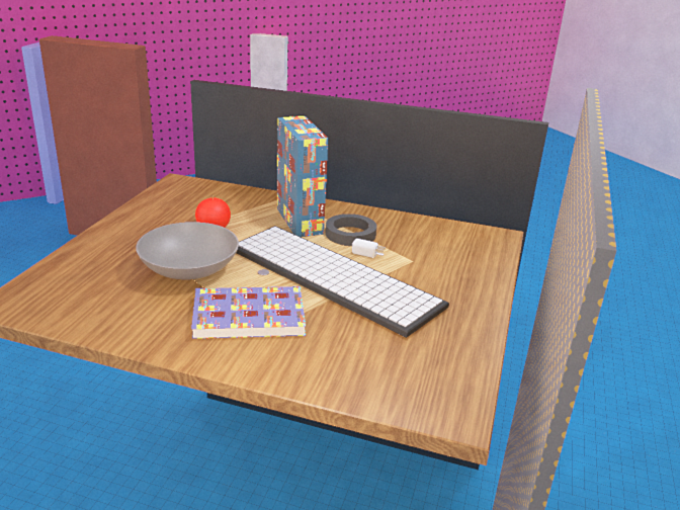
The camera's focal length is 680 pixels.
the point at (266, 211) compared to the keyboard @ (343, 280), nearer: the keyboard @ (343, 280)
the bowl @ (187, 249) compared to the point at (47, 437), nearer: the bowl @ (187, 249)
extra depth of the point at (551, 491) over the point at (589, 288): 4.1 feet
